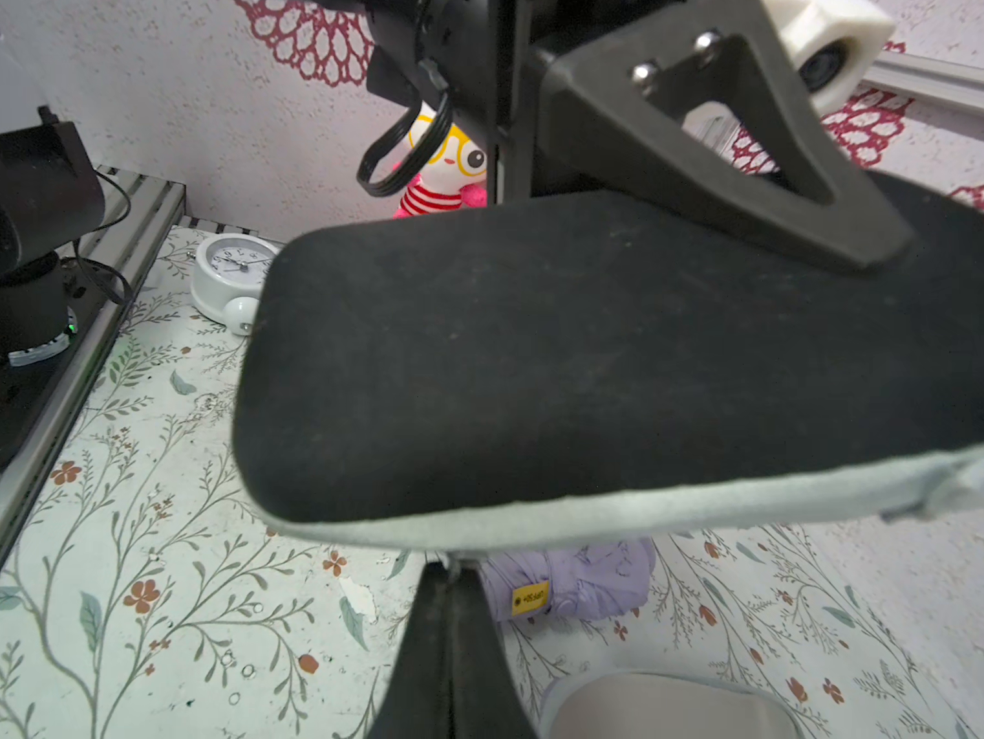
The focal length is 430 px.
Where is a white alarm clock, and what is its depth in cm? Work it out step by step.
Position in the image: (233, 257)
Edge pixels: (213, 319), (243, 234)
Span in pixels = sqrt((243 - 213)**2 + (319 - 234)**2) = 90 px
Physical span ~ 9.1 cm
Distance from the camera = focal length * physical span / span in pixels = 430 * 9.1 / 90 = 43.5 cm
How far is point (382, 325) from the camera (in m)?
0.094
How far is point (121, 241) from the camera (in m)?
0.445
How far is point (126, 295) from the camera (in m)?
0.387
